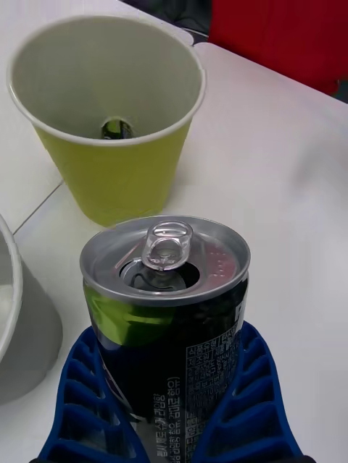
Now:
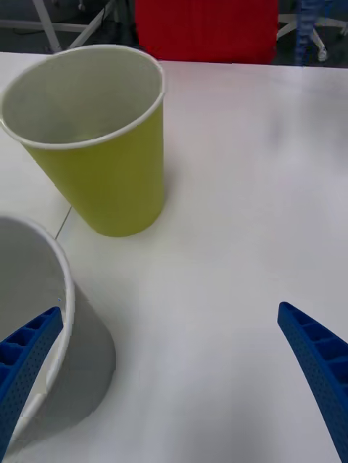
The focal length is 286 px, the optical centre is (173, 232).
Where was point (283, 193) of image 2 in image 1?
[285, 243]
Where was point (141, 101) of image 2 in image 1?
[175, 99]
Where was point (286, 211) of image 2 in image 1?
[280, 263]
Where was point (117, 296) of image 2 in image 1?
[81, 290]
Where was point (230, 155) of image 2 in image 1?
[249, 182]
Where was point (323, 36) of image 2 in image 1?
out of view
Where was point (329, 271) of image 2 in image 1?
[297, 342]
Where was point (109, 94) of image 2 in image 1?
[144, 77]
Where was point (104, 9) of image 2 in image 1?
out of view
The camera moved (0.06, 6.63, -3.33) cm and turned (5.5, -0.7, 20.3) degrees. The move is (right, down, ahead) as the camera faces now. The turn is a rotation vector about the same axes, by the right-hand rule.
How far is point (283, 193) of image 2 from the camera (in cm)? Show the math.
Match in image 1: (285, 243)
Lens distortion: small
With the camera's turn undone = (285, 243) rotated by (-5.5, 0.7, -20.3) degrees = (291, 230)
Shift in y = 230 − 193 = 37 px
Pixels from centre = 230 − 232 = -2 px
Depth = (focal length × move down − pixels from centre × move ahead) ÷ shift = (286 × 6.63 − (-2) × (-3.33)) ÷ 37 = (1896.18 − 6.66) ÷ 37 = 1889.52 ÷ 37 = 51.1 cm
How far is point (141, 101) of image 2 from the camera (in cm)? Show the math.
Match in image 1: (175, 99)
Lens distortion: small
With the camera's turn undone = (175, 99) rotated by (-5.5, 0.7, -20.3) degrees = (138, 137)
Shift in y = 137 − 101 = 36 px
Pixels from centre = 137 − 232 = -95 px
Depth = (focal length × move down − pixels from centre × move ahead) ÷ shift = (286 × 6.63 − (-95) × (-3.33)) ÷ 36 = (1896.18 − 316.35) ÷ 36 = 1579.83 ÷ 36 = 43.9 cm
